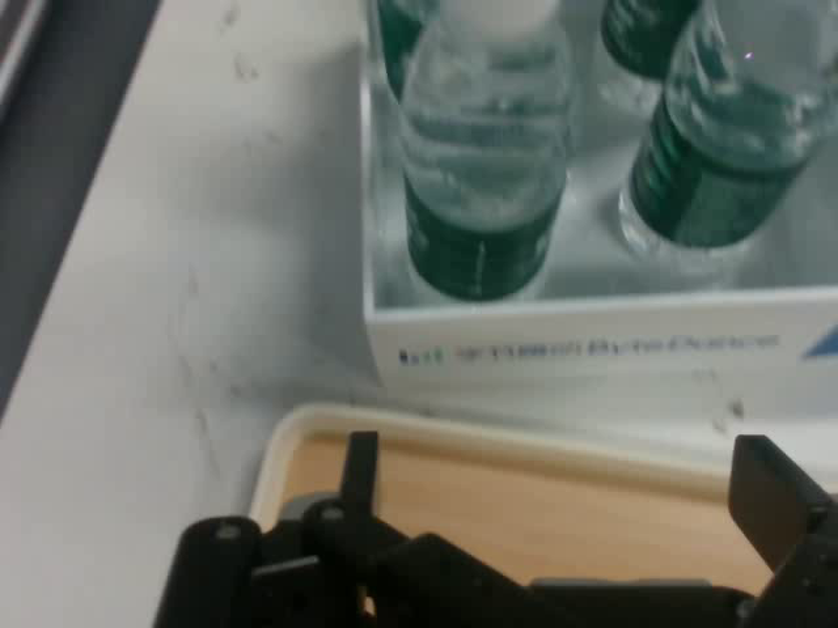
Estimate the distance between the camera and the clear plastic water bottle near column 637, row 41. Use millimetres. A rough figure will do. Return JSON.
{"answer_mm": 351}
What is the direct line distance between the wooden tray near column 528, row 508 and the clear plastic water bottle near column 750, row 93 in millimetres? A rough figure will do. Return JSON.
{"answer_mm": 180}
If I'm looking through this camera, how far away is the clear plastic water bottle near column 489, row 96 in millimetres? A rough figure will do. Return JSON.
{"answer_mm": 225}
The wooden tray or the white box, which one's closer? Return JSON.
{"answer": "white box"}
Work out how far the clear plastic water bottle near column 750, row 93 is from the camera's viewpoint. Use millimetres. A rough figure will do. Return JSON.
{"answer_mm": 258}
